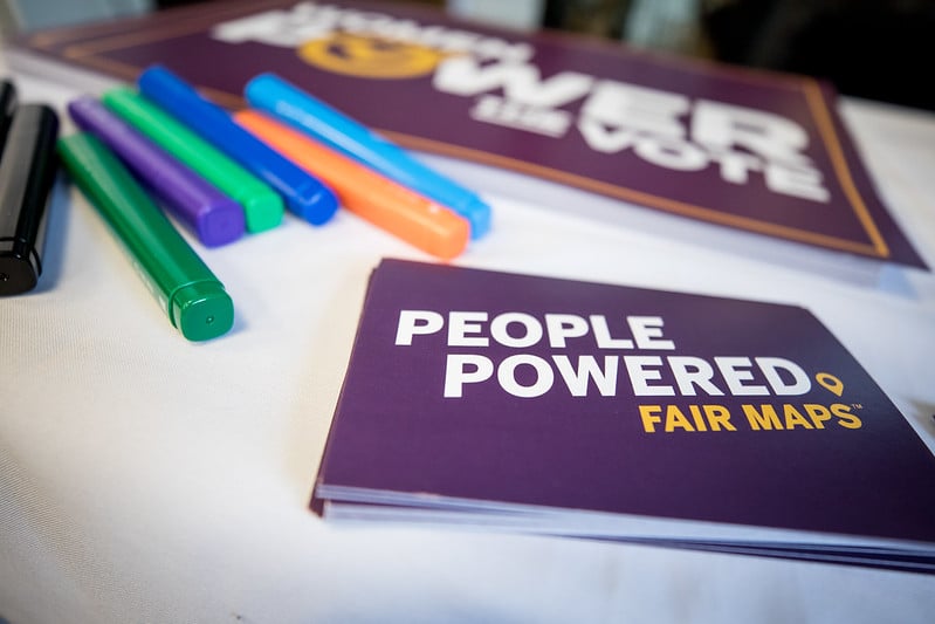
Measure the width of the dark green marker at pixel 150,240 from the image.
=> 0.017 meters
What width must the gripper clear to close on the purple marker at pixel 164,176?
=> 0.014 meters
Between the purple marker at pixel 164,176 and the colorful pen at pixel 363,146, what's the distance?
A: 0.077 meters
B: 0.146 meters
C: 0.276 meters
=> A
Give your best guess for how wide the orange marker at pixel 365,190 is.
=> 0.017 meters
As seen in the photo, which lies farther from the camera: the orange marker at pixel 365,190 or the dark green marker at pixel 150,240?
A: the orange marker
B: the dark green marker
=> A
